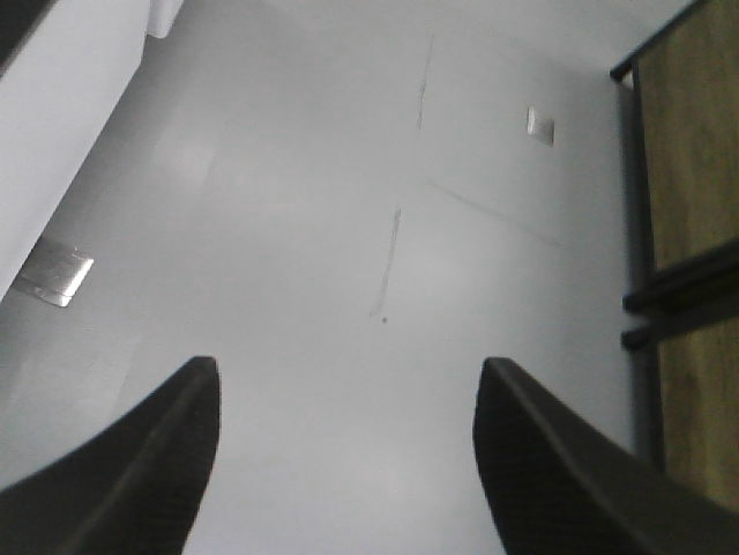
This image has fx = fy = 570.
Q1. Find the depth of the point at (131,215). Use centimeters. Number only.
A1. 121.3

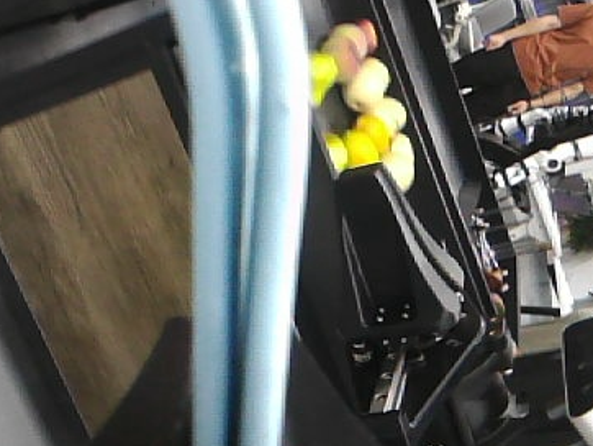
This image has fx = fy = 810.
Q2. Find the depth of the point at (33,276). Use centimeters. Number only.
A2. 133.3

